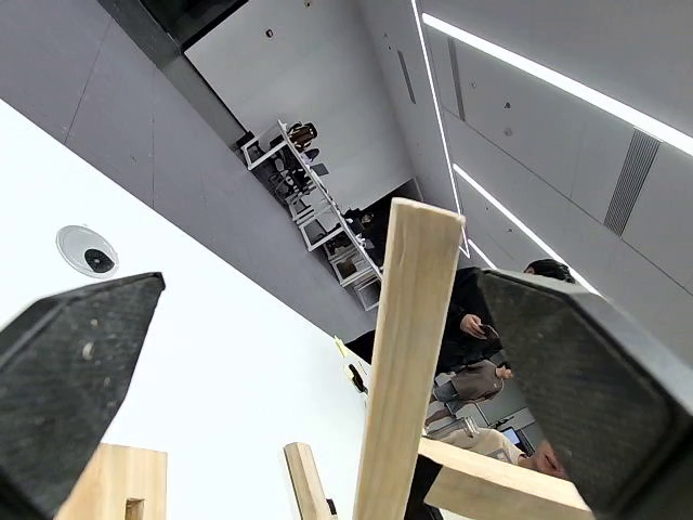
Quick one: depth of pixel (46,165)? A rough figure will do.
About 305 mm.
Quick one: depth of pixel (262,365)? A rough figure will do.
About 460 mm.
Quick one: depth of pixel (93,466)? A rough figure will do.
About 182 mm.
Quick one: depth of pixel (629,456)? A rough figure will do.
About 49 mm.
